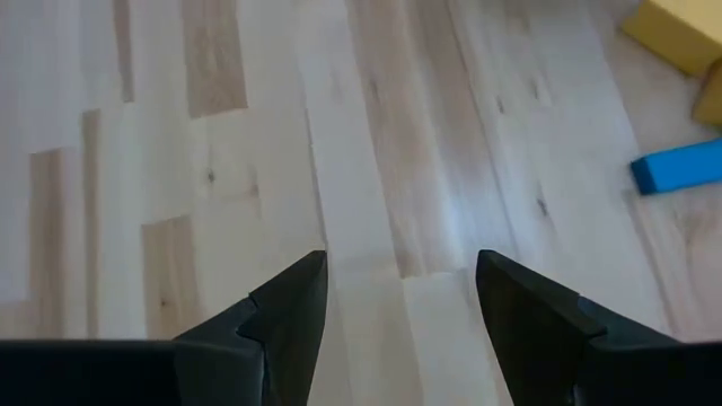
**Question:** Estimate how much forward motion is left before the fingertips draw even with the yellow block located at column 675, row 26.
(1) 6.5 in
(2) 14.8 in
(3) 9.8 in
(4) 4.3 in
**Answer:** (1)

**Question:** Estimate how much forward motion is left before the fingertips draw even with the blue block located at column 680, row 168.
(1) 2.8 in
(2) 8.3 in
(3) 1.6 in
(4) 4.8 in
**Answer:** (4)

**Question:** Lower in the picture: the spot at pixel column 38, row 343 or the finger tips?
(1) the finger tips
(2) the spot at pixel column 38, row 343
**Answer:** (2)

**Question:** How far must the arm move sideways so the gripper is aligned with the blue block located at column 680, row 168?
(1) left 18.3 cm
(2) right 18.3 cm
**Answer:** (2)

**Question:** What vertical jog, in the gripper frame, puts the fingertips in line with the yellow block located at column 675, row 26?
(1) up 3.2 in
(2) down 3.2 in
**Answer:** (1)

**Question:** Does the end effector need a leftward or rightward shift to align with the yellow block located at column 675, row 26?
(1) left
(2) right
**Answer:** (2)

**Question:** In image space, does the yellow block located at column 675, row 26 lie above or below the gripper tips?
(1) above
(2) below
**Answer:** (1)

